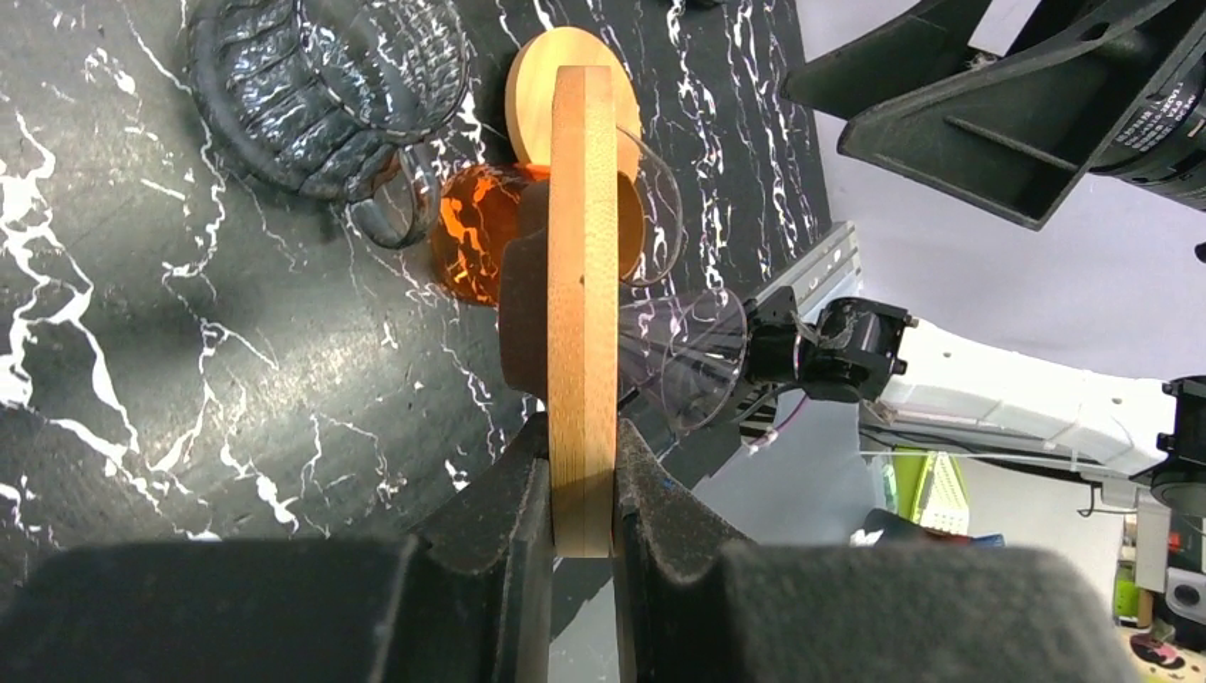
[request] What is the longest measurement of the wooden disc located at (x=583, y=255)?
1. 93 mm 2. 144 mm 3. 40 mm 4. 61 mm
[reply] 1.
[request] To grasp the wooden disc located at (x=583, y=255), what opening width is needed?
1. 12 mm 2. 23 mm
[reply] 1.
